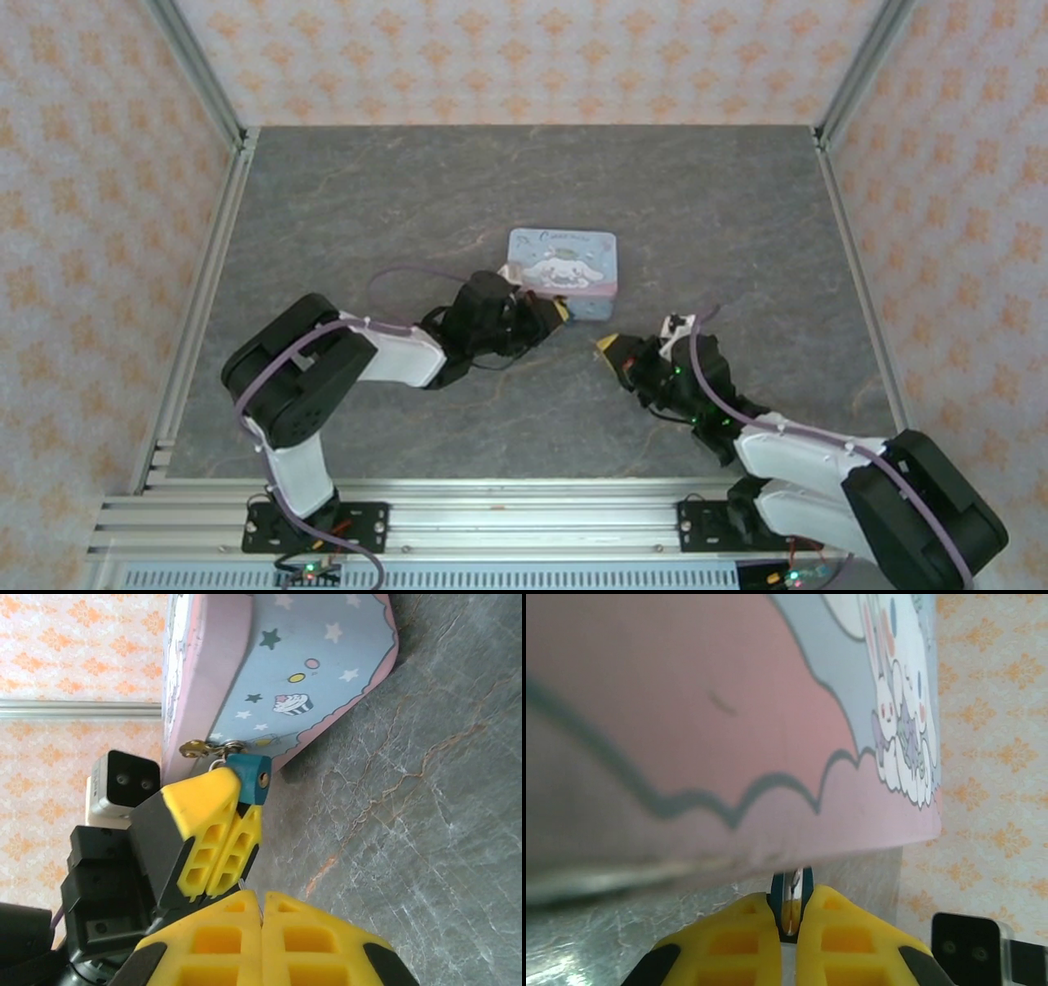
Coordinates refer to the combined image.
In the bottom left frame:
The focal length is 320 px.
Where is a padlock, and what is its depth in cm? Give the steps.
Pixel: (248, 775)
Endpoints: (244, 803), (248, 754)
Size in the image = sqrt((248 - 244)**2 + (803 - 754)**2) = 49 px
Physical size ~ 2.4 cm
Distance = focal length * physical size / size in the image = 320 * 2.4 / 49 = 15.7 cm
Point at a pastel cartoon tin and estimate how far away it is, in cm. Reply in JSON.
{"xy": [285, 668], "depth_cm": 11.8}
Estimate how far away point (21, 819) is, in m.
0.70
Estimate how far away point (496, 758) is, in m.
0.10
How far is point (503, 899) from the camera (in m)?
0.11
